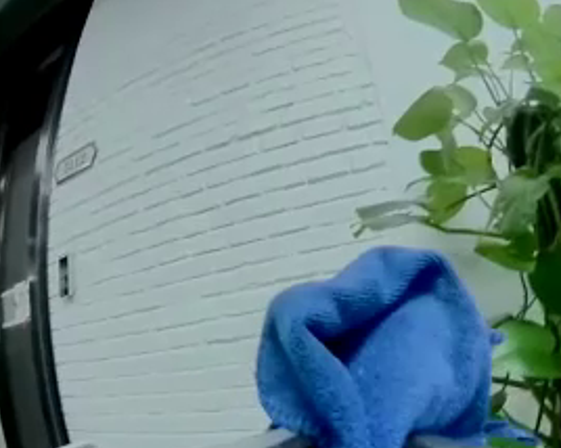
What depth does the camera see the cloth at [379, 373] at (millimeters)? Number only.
90

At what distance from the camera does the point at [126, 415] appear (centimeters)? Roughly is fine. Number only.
94

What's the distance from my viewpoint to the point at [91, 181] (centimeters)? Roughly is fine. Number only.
122

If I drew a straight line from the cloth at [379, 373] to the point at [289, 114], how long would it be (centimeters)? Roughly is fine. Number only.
94

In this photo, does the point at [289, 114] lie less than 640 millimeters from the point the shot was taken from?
no

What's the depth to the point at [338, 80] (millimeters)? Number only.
924

